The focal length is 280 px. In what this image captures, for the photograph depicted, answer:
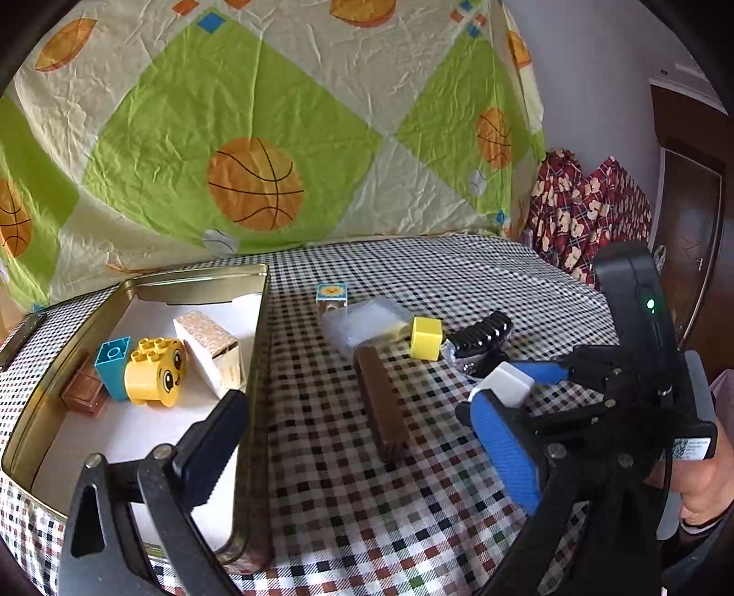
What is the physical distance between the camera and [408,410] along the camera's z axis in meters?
0.195

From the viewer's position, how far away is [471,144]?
0.513 meters

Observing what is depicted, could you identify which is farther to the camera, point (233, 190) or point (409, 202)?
point (409, 202)

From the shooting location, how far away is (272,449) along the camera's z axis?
0.159 m

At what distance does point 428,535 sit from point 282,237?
1.514 feet

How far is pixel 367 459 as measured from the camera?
159mm

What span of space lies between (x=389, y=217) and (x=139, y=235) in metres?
0.463

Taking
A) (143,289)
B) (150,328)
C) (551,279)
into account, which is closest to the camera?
(150,328)

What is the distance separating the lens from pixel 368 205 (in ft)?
1.610

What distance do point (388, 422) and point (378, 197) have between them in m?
0.436

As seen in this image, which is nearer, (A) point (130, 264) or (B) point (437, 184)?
(A) point (130, 264)

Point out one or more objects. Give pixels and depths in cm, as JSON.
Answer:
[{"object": "yellow toy brick", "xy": [156, 372], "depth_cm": 15.3}, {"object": "tin box", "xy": [257, 367], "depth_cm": 17.0}]

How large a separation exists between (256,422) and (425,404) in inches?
4.84

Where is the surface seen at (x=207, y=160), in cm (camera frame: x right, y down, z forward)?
(-22.8, -23.0, 33.2)

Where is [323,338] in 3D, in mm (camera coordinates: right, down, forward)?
(-34, 24, 270)

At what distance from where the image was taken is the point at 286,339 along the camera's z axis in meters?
0.266

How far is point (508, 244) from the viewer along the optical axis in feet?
1.843

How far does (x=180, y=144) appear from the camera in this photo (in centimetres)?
29.7
